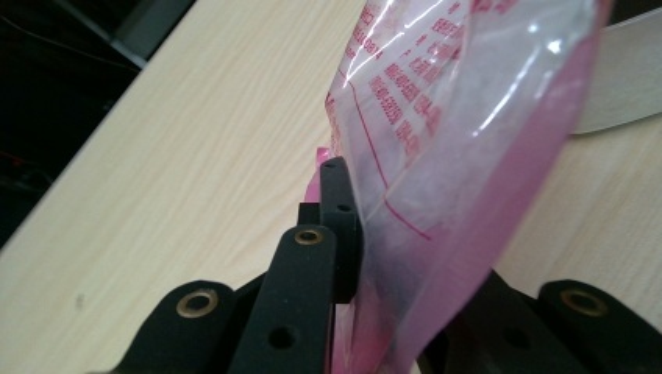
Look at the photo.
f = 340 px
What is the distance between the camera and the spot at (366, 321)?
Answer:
around 79 millimeters
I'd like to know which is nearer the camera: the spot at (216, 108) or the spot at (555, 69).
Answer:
the spot at (555, 69)
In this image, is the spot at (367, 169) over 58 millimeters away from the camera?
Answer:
yep
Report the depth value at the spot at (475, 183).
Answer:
around 61 millimeters
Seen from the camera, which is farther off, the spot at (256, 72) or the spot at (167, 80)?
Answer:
the spot at (167, 80)
